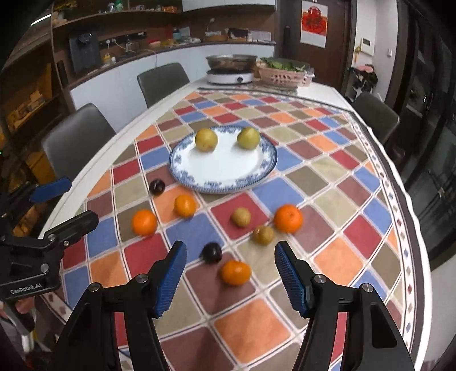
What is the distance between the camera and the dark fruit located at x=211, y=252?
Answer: 20.5 cm
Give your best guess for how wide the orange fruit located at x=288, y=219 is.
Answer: 4.0 cm
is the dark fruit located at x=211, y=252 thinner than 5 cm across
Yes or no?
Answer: yes
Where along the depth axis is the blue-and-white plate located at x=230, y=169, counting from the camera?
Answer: 32.7 cm
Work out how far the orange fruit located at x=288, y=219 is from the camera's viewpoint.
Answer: 22.2 cm
